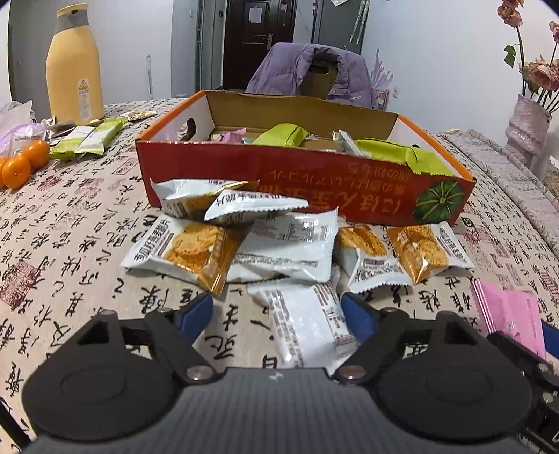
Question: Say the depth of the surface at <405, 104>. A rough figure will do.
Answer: Approx. 1481mm.

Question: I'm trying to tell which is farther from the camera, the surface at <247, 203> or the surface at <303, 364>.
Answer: The surface at <247, 203>.

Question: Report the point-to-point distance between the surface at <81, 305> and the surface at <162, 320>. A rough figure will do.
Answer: Approx. 117mm.

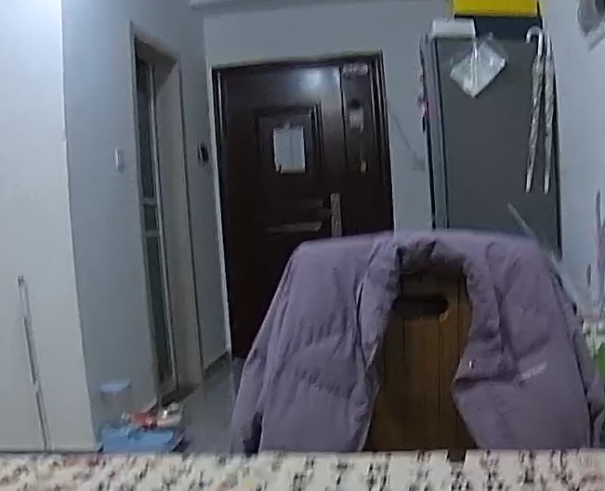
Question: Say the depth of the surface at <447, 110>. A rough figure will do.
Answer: Approx. 2989mm.

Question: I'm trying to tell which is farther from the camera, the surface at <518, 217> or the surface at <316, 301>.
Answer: The surface at <518, 217>.

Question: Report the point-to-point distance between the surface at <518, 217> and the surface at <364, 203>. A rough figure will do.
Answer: Approx. 1938mm.

